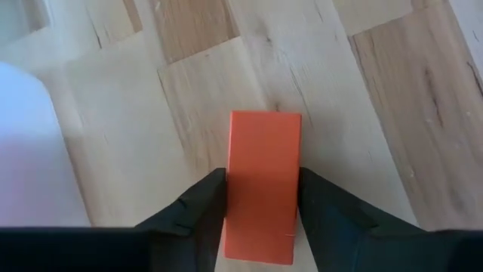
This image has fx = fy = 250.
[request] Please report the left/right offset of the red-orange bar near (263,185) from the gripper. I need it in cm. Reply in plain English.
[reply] 0.2 cm left or so.
